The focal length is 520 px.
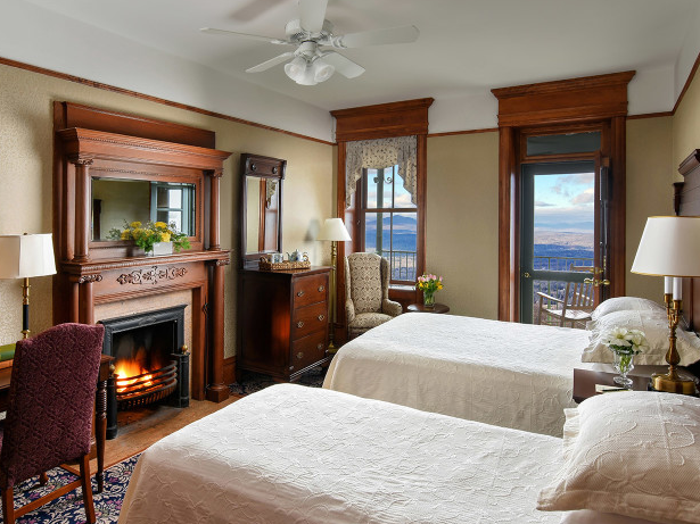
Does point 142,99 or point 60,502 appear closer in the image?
point 60,502

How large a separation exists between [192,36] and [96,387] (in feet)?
7.98

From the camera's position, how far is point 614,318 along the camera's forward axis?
9.96ft

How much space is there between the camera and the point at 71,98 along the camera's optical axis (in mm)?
3168

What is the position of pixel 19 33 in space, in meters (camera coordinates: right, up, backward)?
(-1.94, 1.34, -2.86)

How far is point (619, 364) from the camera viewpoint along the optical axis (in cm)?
250

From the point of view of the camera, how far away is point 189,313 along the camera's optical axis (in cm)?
417

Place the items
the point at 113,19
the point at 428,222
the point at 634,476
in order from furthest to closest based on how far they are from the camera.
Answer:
the point at 428,222 > the point at 113,19 > the point at 634,476

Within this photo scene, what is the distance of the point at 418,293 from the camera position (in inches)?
224

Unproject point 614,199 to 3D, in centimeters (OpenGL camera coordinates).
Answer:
(235, 56, -481)

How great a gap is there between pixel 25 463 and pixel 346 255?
166 inches

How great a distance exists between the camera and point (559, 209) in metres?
5.25

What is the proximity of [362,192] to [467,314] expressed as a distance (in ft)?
6.09

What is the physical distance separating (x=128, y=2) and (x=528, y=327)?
3.54 m

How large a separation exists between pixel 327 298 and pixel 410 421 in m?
3.04

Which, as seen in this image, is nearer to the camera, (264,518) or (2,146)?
(264,518)

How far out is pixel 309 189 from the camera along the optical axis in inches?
223

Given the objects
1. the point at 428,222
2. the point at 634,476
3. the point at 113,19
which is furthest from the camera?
the point at 428,222

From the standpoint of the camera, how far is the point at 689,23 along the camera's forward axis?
11.5 feet

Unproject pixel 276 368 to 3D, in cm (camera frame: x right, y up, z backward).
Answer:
(-66, -95, -457)

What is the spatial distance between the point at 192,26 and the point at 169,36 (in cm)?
29

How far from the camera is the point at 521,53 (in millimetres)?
4089
